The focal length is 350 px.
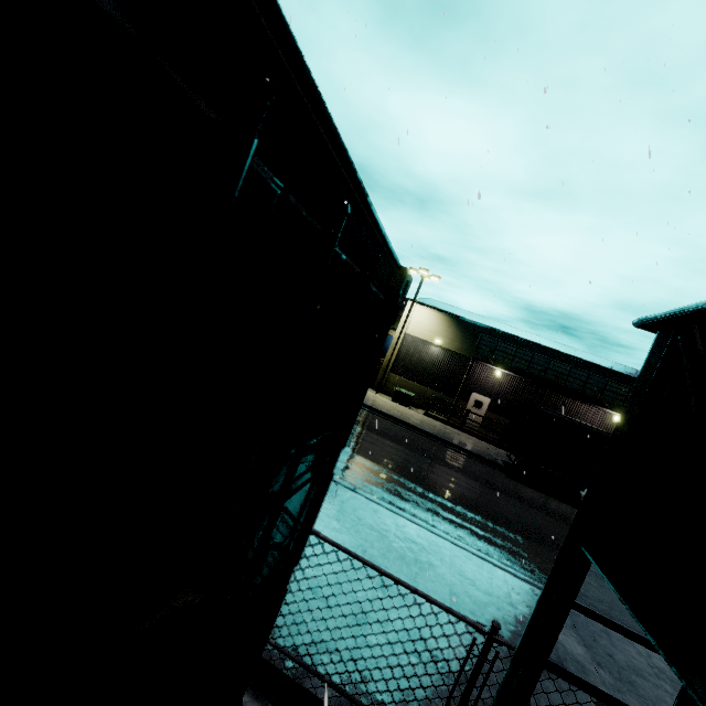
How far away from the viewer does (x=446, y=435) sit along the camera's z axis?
68.8 feet

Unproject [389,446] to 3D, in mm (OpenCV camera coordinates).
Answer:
(1577, 3977, 15062)

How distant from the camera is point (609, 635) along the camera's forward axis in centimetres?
693

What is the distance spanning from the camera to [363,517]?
7.74m

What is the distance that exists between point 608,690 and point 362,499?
5.14 meters

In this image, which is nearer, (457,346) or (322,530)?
(322,530)

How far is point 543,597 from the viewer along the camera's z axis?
5.66 feet

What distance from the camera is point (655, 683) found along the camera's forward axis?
19.9 ft

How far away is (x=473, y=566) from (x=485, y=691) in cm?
306

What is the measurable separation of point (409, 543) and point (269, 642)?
5098mm

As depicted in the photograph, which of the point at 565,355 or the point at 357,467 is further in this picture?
the point at 565,355

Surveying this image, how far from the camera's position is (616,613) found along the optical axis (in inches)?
333

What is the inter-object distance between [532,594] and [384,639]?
434cm

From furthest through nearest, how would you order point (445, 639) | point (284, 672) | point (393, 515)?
point (393, 515)
point (445, 639)
point (284, 672)

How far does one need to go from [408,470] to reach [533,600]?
6.04m

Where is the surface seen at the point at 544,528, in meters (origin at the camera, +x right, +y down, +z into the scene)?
(6.71, 6.16, 12.37)

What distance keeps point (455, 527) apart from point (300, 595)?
605cm

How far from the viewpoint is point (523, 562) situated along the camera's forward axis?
8562 mm

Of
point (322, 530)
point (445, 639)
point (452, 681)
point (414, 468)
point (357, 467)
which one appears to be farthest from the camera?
point (414, 468)

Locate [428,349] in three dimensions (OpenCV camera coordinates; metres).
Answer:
(6.06, -0.31, 28.30)

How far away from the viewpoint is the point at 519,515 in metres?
12.7

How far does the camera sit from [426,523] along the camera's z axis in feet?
28.2

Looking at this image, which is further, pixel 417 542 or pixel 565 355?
pixel 565 355
